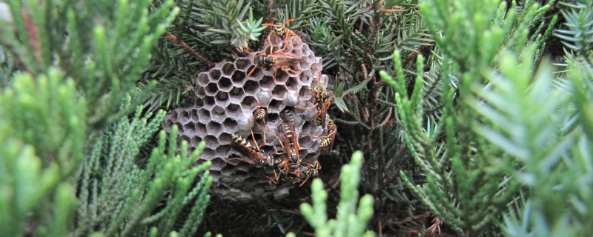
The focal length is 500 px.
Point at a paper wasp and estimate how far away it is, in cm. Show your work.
Location: (275, 61)
Opposite edges: (255, 61), (302, 58)
Apparent span = √((302 − 255)² + (61 − 58)²) = 47 px
Real span ≈ 1.8 cm
Depth = focal length × real span ÷ apparent span = 500 × 1.8 ÷ 47 = 19.1 cm
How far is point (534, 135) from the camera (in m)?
0.107
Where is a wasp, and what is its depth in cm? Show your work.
Location: (289, 145)
Opposite edges: (285, 110), (296, 173)
Apparent span = √((296 − 285)² + (173 − 110)²) = 64 px
Real span ≈ 2.6 cm
Depth = focal length × real span ÷ apparent span = 500 × 2.6 ÷ 64 = 20.3 cm
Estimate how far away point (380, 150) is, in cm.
24.2
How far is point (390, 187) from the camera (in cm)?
24.2
